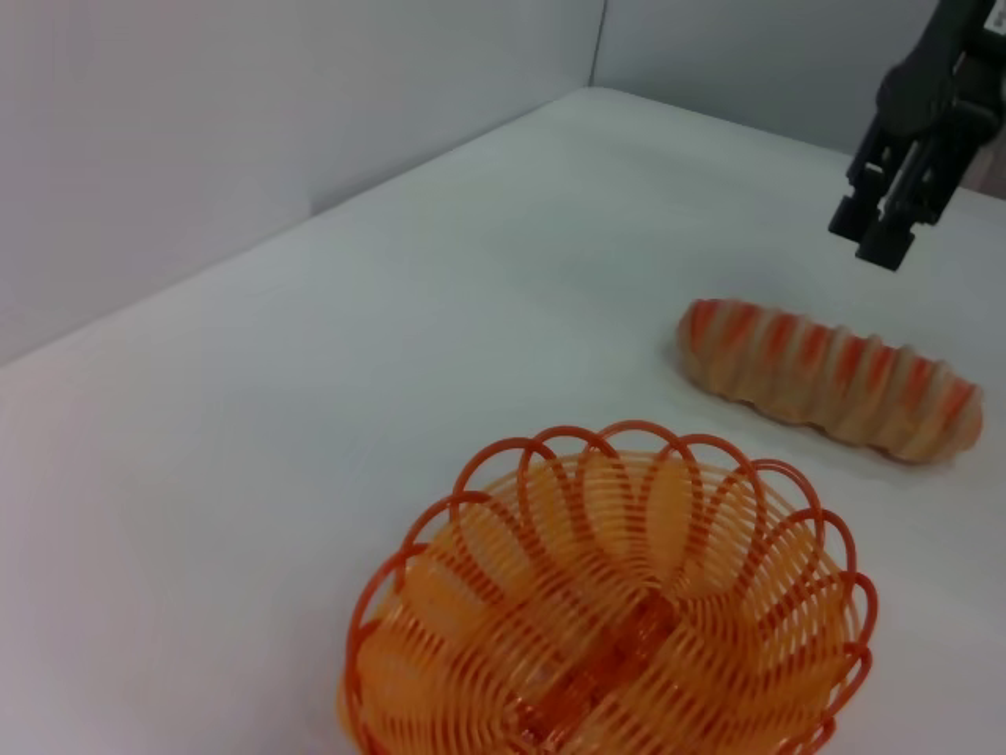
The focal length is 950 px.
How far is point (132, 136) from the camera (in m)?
0.43
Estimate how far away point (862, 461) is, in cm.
42.7
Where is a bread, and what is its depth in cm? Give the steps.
Location: (888, 400)
Edge pixels: (816, 425), (845, 329)
Span in the image = sqrt((845 - 816)**2 + (425 - 329)**2) = 100 px
Physical span ~ 4.6 cm
Depth = focal length * physical span / span in the image = 950 * 4.6 / 100 = 43.7 cm
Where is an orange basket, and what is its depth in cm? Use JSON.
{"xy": [609, 601], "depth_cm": 32.4}
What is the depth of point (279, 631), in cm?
31.4
